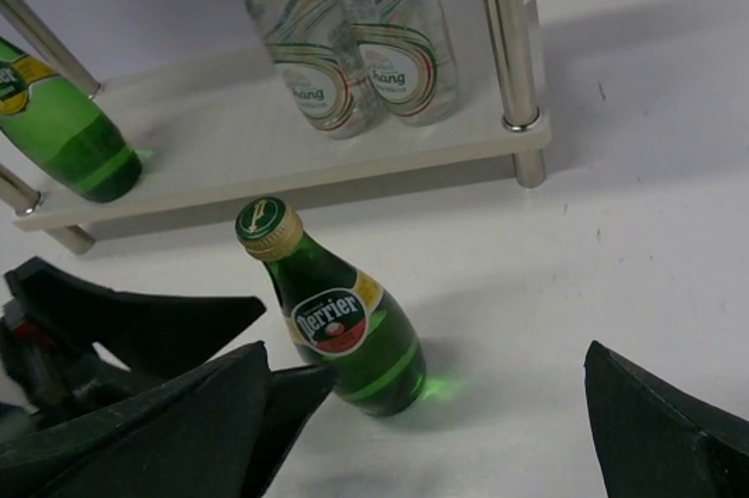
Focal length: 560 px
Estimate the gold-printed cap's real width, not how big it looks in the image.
roughly 1.1 inches
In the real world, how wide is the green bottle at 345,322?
roughly 2.0 inches
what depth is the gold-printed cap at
roughly 9.6 inches
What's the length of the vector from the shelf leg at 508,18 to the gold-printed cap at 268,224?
roughly 7.9 inches
